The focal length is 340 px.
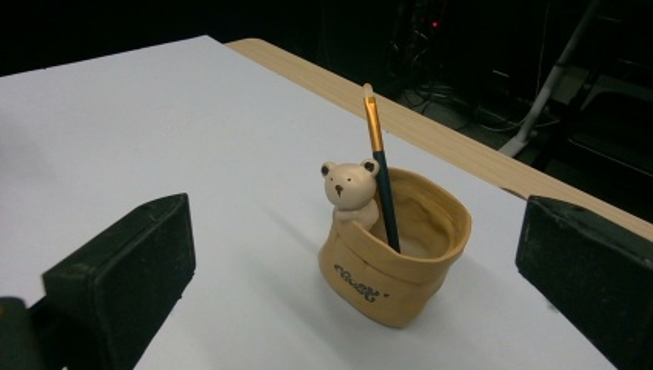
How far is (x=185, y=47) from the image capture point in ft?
1.79

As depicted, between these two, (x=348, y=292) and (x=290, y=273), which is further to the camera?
(x=290, y=273)

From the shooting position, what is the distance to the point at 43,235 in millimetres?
258

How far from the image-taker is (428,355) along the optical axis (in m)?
0.21

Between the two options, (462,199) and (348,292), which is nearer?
(348,292)

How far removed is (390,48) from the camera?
1565 millimetres

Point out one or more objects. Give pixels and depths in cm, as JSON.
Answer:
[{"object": "tan holder", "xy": [396, 261], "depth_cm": 17.2}, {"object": "paintbrush", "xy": [381, 178], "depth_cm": 18.8}]

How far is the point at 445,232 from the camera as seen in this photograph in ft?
0.69

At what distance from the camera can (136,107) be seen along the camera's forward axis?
402mm

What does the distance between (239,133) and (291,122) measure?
6.3 cm

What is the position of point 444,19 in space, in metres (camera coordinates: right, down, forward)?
(0.640, -0.892, 1.799)

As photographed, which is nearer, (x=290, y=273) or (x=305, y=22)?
(x=290, y=273)

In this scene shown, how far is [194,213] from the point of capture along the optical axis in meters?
0.28

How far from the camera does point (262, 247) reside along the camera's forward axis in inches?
10.30

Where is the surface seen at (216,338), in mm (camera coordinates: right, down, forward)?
(-68, 96, 208)

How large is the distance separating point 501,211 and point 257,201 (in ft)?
0.72

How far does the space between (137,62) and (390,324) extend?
1.646ft

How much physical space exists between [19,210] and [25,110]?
0.18 m
